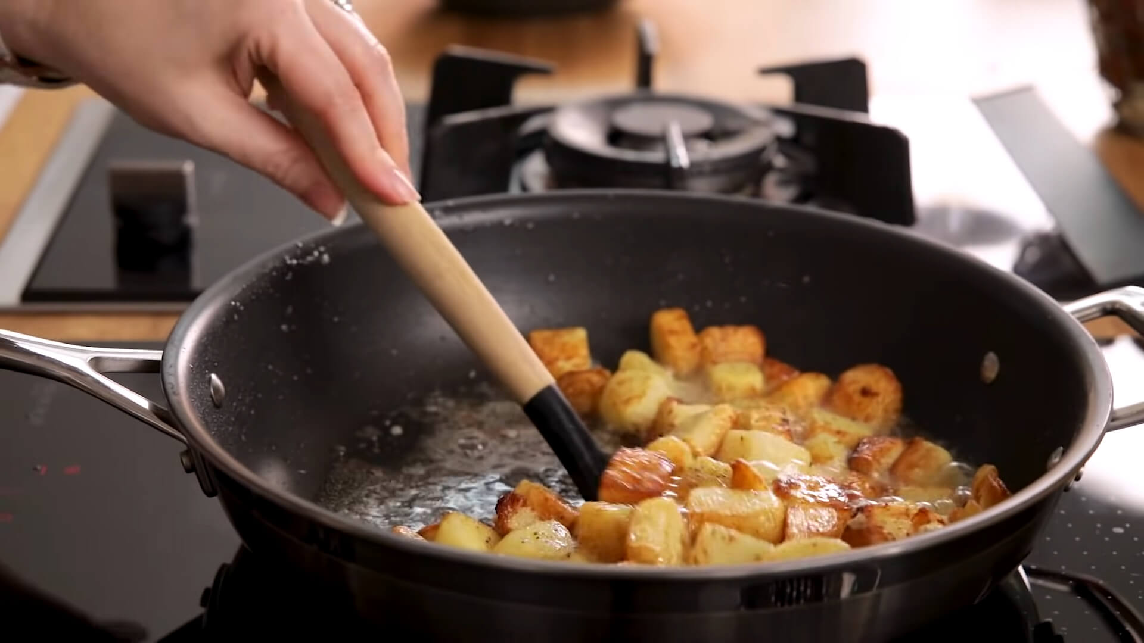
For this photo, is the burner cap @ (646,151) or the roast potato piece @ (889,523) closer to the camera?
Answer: roast potato piece
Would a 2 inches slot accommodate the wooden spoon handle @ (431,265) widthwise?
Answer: Yes.
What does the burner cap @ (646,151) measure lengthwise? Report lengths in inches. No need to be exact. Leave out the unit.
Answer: 4
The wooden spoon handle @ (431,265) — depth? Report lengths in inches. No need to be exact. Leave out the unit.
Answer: 25
